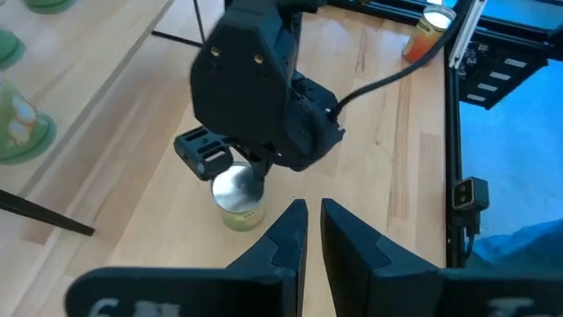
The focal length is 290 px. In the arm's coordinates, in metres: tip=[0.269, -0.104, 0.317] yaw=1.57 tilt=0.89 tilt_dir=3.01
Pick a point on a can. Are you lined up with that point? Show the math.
Can: pixel (237, 187)
Where the gripper would land if lowered vertically: (253, 294)
Offset right in the image ≈ -0.032 m
Offset up in the image ≈ 0.110 m
Image right, in the arm's axes = (cos(yaw), sin(yaw)) = (cos(1.57), sin(1.57)) = (0.001, 1.000)
Image up, in the arm's axes = (-sin(yaw), cos(yaw)) = (-1.000, 0.001)
Move = offset right * image right + offset up * image up = -0.032 * (0.001, 1.000) + 0.110 * (-1.000, 0.001) = (-0.110, -0.032) m
New position = tip + move = (0.269, -0.104) + (-0.110, -0.032) = (0.159, -0.136) m
Length of the move = sqrt((-0.110)^2 + (-0.032)^2) = 0.115 m
Lined up (within 0.02 m)? 0.115 >= 0.02, so no
